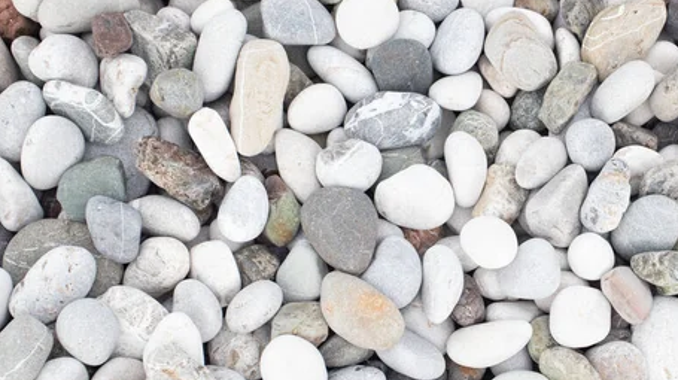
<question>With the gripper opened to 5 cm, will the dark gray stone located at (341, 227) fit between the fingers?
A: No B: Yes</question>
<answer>B: Yes</answer>
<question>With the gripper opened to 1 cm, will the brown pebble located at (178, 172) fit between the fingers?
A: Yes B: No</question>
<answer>B: No</answer>
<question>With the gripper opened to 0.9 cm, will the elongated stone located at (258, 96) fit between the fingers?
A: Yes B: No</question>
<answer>B: No</answer>
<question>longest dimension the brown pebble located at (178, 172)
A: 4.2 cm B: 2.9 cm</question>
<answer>A: 4.2 cm</answer>
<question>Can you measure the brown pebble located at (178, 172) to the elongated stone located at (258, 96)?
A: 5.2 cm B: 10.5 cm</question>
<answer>A: 5.2 cm</answer>
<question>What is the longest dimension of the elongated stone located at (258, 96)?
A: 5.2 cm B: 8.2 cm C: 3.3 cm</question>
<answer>A: 5.2 cm</answer>
